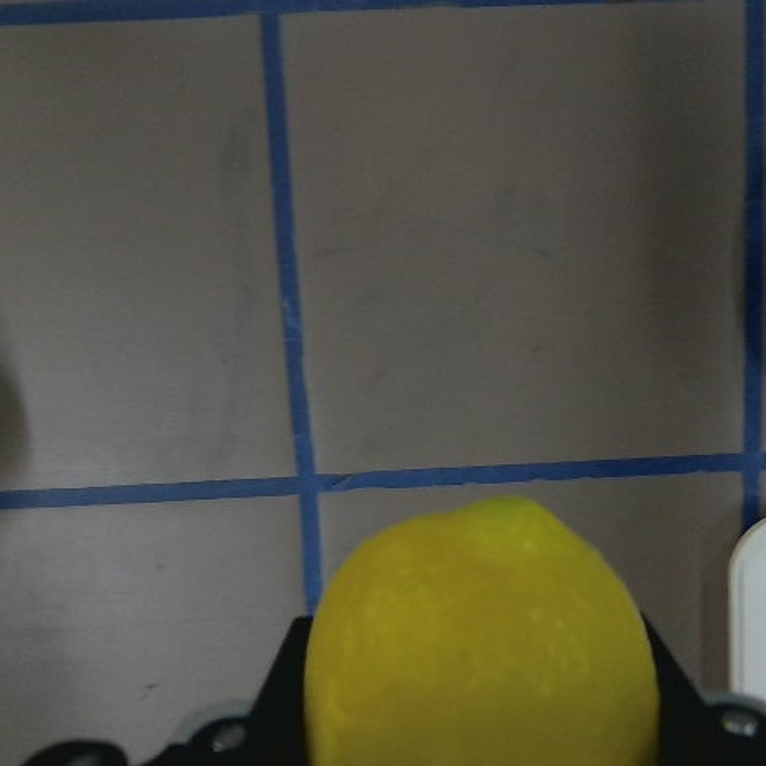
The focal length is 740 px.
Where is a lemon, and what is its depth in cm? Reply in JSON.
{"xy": [479, 639], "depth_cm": 11.7}
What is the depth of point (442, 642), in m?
0.12
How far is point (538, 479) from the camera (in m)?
0.40
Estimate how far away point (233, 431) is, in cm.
38.7
